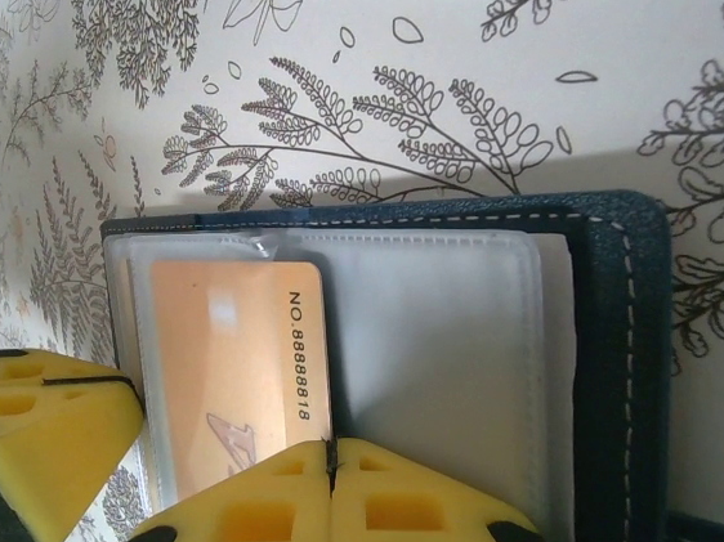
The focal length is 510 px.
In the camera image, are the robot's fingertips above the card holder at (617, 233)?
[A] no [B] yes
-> [A] no
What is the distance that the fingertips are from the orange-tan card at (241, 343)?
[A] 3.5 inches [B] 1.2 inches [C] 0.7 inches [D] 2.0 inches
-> [B] 1.2 inches
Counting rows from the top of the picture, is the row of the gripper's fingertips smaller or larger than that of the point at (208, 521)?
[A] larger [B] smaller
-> [B] smaller
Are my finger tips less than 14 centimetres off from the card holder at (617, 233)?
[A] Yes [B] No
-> [A] Yes
